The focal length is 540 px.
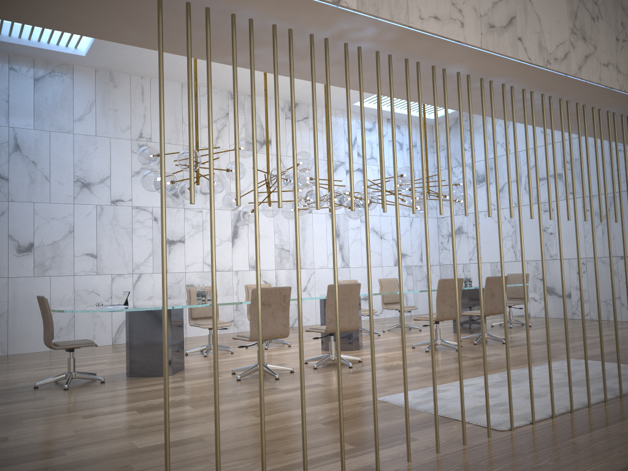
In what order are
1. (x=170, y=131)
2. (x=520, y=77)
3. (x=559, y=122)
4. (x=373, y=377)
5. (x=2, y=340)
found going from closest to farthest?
(x=373, y=377) < (x=520, y=77) < (x=559, y=122) < (x=2, y=340) < (x=170, y=131)

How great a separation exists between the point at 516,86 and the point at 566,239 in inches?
325

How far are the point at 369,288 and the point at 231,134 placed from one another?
8.79 m

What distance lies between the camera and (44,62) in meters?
9.43

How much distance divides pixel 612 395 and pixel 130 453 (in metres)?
3.82

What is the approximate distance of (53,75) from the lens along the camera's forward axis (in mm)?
9490

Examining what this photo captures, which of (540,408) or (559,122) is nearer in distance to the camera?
(540,408)

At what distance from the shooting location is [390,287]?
9.53 meters

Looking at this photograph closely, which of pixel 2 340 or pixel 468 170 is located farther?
pixel 468 170

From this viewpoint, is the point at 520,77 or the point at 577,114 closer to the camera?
the point at 520,77

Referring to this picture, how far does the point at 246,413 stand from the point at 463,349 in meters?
4.04

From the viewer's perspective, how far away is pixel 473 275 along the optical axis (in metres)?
13.5

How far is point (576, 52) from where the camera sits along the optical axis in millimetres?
4049

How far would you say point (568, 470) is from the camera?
295 cm

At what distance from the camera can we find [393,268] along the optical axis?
13.5 m

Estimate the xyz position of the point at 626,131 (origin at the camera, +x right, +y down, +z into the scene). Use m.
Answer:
(3.30, -1.10, 5.74)

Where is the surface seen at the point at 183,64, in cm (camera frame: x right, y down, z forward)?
(-236, -310, 984)

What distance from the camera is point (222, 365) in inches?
273

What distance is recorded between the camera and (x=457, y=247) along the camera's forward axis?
13910 mm

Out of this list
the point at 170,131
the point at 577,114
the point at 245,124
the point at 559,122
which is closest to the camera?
the point at 577,114

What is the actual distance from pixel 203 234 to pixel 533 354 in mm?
6504

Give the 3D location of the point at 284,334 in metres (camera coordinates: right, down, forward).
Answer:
(-0.33, 1.11, 6.09)

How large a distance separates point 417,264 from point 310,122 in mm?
4555
